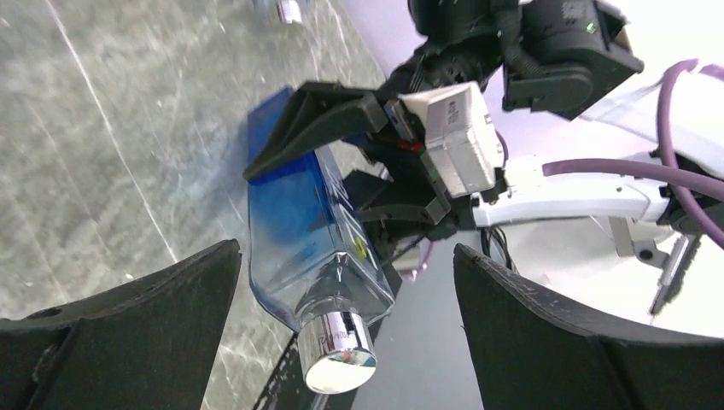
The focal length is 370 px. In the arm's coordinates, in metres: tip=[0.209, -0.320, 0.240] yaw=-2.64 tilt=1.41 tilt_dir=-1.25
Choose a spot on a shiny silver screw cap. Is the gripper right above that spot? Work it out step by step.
Shiny silver screw cap: pixel (338, 359)
Where the gripper would land: (257, 274)
Error right in the picture ~ 0.015 m
Error up in the picture ~ -0.040 m
Picture right, in the arm's axes = (cos(yaw), sin(yaw)) = (cos(-2.64), sin(-2.64)) = (-0.877, -0.481)
Picture up, in the arm's axes = (-sin(yaw), cos(yaw)) = (0.481, -0.877)
Move = error right * picture right + error up * picture up = 0.015 * (-0.877, -0.481) + (-0.040) * (0.481, -0.877) = (-0.032, 0.028) m
New position = tip + move = (0.209, -0.320) + (-0.032, 0.028) = (0.177, -0.292) m
Distance to move = sqrt((-0.032)**2 + 0.028**2) = 0.043 m
Lined up (within 0.02 m)? 0.043 >= 0.02, so no
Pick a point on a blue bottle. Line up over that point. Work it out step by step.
Blue bottle: pixel (318, 281)
Where the gripper would land: (257, 274)
Error right in the picture ~ 0.014 m
Error up in the picture ~ -0.005 m
Picture right, in the arm's axes = (cos(yaw), sin(yaw)) = (cos(-2.64), sin(-2.64)) = (-0.877, -0.481)
Picture up, in the arm's axes = (-sin(yaw), cos(yaw)) = (0.481, -0.877)
Move = error right * picture right + error up * picture up = 0.014 * (-0.877, -0.481) + (-0.005) * (0.481, -0.877) = (-0.015, -0.002) m
New position = tip + move = (0.209, -0.320) + (-0.015, -0.002) = (0.194, -0.322) m
Distance to move = sqrt((-0.015)**2 + (-0.002)**2) = 0.015 m
Lined up already (within 0.02 m)? 0.015 < 0.02, so yes
